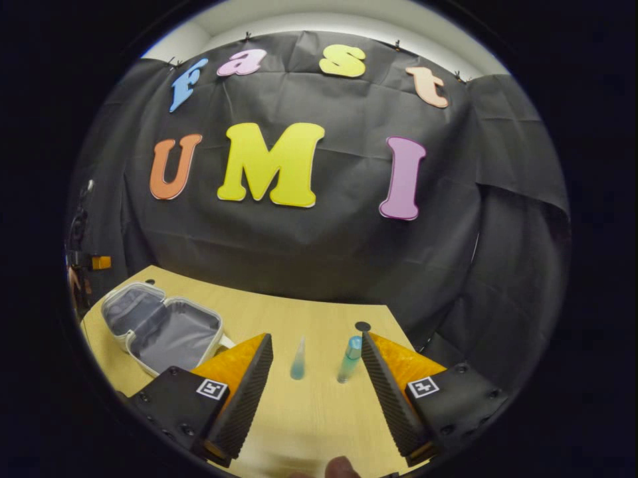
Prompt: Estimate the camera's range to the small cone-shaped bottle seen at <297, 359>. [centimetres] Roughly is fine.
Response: 39 centimetres

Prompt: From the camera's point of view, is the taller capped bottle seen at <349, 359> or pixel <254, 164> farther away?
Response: pixel <254, 164>

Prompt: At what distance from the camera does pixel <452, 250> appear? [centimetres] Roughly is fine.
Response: 79 centimetres

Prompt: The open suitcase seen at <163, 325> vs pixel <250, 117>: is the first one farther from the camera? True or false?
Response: false

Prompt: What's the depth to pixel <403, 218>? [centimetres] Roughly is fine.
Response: 72 centimetres

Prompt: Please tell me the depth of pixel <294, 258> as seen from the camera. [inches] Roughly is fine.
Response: 30 inches

